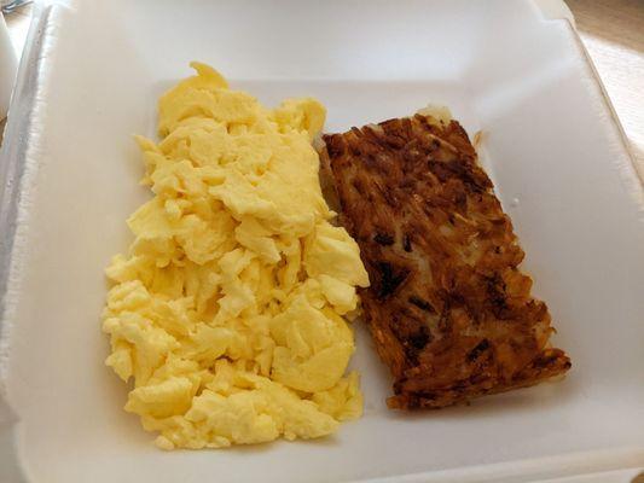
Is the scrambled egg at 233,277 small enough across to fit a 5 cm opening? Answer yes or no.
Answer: no
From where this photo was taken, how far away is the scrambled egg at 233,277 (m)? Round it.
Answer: 0.34
